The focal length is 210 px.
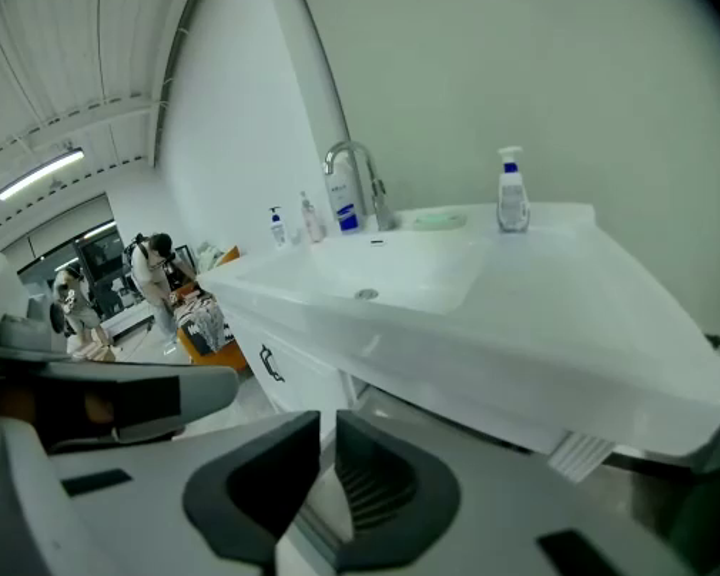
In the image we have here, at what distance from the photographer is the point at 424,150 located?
0.677 meters

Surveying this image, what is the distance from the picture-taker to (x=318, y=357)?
1.136 ft

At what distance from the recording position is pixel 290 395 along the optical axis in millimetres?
599

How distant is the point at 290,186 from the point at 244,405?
1.203 metres

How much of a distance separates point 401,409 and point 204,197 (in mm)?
2207

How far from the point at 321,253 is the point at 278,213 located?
0.254m

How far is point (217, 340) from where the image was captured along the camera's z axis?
0.951 meters

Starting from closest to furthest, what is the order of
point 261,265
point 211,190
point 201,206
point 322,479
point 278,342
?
1. point 322,479
2. point 278,342
3. point 261,265
4. point 211,190
5. point 201,206

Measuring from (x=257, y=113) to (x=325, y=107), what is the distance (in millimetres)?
377

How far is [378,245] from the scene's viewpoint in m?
0.594

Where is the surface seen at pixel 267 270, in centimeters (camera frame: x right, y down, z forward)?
(-28.4, -5.8, 62.4)

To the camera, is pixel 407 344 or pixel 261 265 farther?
pixel 261 265

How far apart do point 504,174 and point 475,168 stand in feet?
0.961

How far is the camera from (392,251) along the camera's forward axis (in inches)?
22.28

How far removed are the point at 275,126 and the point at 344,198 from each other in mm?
560

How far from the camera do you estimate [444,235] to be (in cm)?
48.4

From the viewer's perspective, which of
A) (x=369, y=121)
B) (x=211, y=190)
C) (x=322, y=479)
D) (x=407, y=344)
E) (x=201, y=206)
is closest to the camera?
(x=407, y=344)

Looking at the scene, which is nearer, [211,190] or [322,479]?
[322,479]

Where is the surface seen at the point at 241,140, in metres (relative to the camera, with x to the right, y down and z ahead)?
(-0.621, -0.832, 0.956)

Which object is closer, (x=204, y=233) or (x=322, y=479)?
(x=322, y=479)

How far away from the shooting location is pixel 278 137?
31.47 inches

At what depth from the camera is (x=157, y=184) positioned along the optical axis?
2703 mm

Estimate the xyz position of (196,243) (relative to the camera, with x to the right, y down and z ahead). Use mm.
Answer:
(-2212, -655, 2415)
